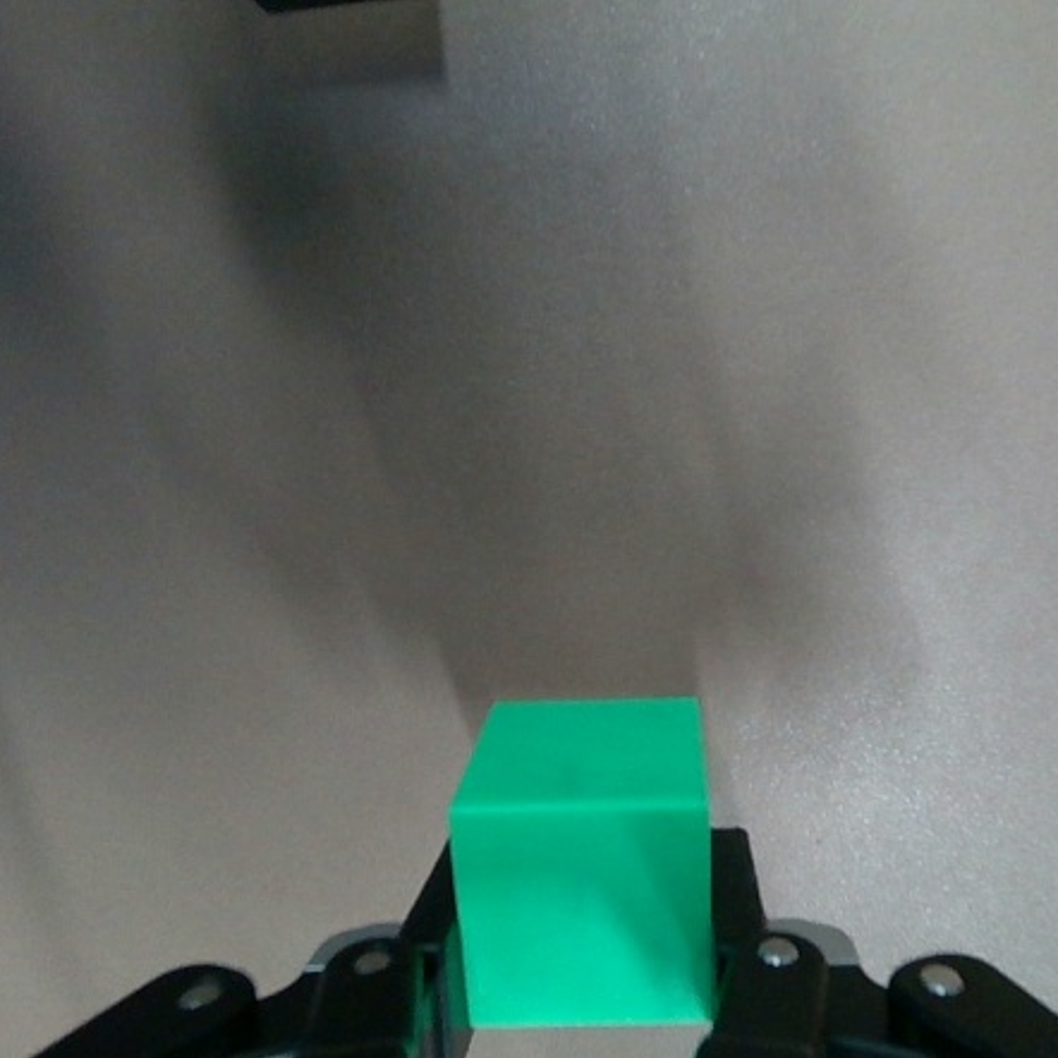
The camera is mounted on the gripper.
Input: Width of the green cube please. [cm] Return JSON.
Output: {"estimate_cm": 3.4}
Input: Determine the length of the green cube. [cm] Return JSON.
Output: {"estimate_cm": 5.1}
